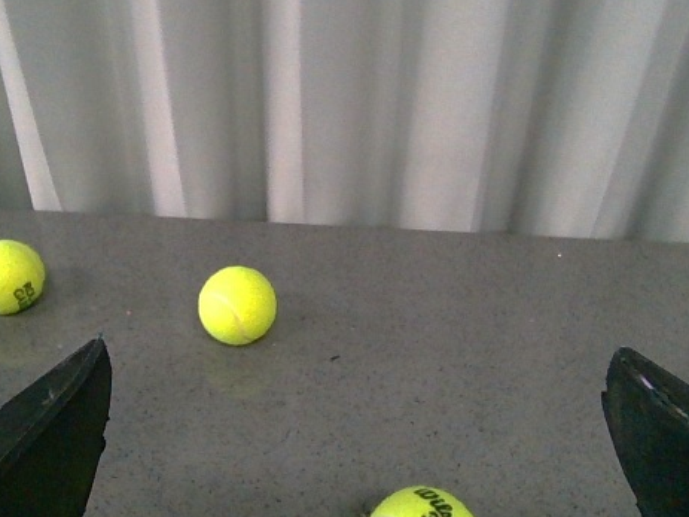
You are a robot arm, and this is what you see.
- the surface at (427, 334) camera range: 54.4 centimetres
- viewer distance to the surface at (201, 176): 67.4 centimetres
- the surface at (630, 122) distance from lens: 63.5 centimetres
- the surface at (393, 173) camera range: 69.1 centimetres
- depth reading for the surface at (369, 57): 60.8 centimetres
